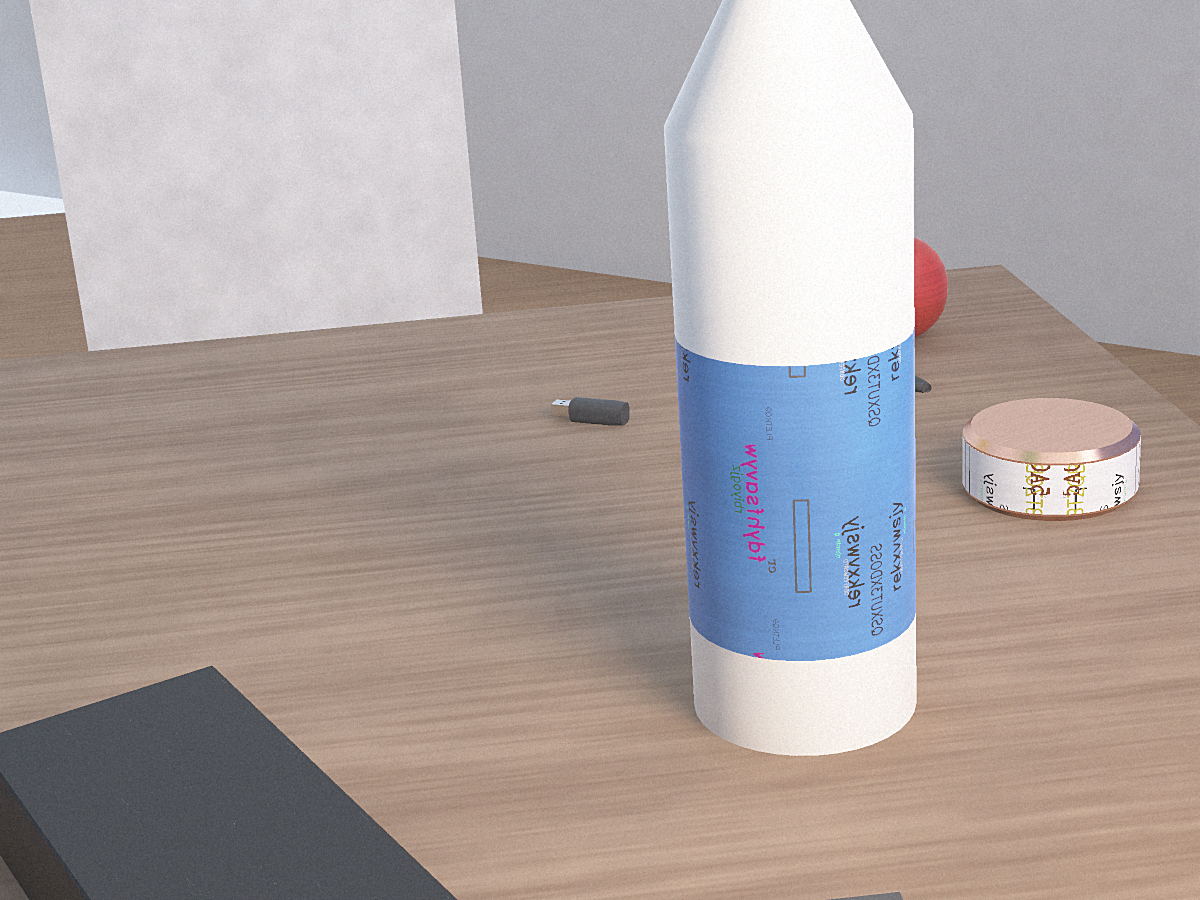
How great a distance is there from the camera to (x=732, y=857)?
0.650m

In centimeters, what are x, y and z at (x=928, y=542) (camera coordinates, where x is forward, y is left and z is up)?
(88.6, -15.4, -4.3)

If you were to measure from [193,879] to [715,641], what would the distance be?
0.226 metres

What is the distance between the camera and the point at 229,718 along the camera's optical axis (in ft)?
2.193

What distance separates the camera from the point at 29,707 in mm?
788

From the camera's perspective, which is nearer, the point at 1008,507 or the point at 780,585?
the point at 780,585

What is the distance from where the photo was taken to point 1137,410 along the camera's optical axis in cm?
103.2

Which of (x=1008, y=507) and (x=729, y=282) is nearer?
(x=729, y=282)

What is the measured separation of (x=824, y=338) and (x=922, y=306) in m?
0.501

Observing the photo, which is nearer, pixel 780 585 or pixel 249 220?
pixel 780 585

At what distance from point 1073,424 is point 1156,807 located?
0.966 feet

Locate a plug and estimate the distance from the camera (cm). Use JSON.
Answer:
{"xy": [593, 411], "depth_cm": 106.0}

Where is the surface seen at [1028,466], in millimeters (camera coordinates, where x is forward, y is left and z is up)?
(889, -202, -8)

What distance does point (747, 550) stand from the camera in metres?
0.687

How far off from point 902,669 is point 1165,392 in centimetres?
284.6

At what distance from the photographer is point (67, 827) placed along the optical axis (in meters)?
0.607

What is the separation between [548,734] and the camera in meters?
0.739

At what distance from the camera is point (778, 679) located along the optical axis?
0.702 m
